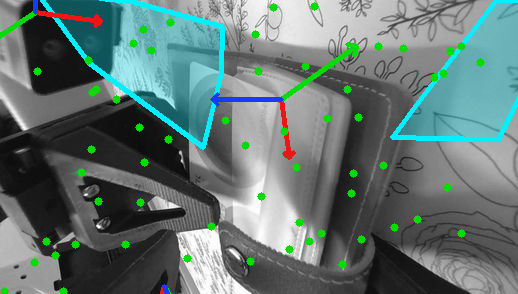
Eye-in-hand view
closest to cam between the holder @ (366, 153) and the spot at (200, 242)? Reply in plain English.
That's the holder @ (366, 153).
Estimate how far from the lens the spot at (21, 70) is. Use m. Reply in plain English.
0.107 m from the camera.
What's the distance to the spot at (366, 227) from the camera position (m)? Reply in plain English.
That's 0.075 m.
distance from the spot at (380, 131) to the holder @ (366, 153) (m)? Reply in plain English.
Just about 0.007 m.
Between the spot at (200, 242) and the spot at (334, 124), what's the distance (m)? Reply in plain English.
0.234 m or so.
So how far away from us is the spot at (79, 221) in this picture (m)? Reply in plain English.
The camera is 0.134 m from the spot at (79, 221).
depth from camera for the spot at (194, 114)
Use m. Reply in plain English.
It's 0.134 m away.
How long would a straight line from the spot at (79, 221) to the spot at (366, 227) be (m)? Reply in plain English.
Roughly 0.137 m.
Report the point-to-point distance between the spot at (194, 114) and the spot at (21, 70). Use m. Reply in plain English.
Around 0.072 m, point to point.
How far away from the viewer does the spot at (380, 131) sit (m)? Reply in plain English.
About 0.070 m from the camera.
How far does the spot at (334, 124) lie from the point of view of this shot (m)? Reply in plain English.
Approximately 0.074 m.
